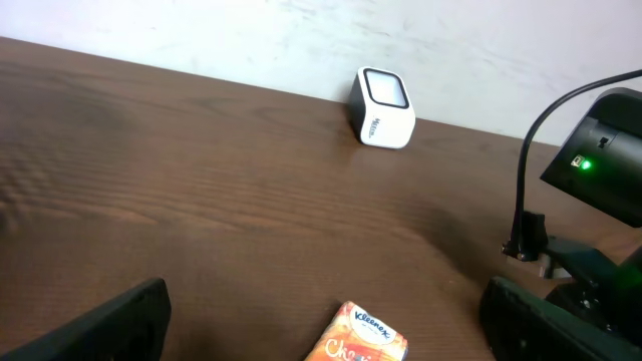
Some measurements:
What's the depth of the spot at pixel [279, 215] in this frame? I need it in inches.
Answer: 13.4 in from the camera.
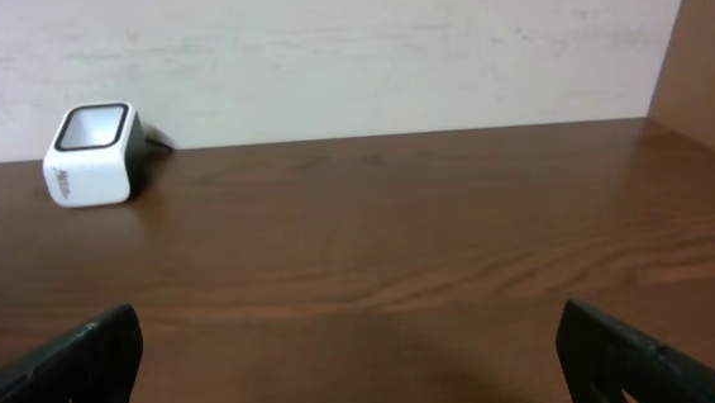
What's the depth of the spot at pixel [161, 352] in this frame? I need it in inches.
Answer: 11.4 in from the camera.
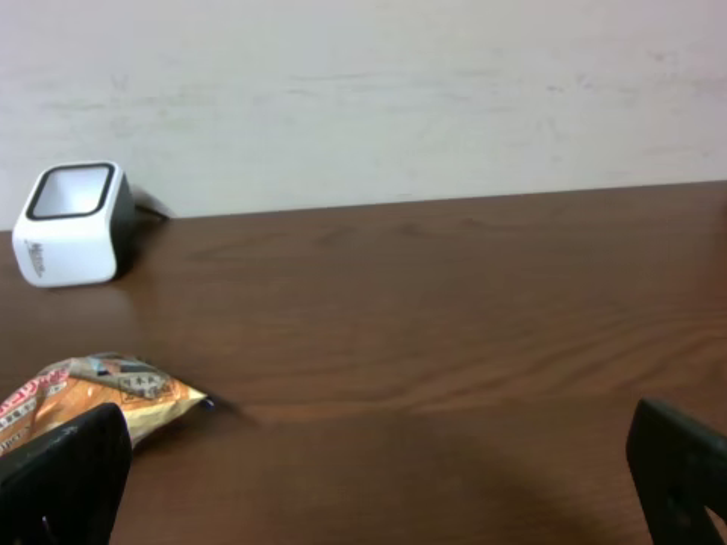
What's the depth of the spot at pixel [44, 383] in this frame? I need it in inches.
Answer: 9.8 in from the camera.
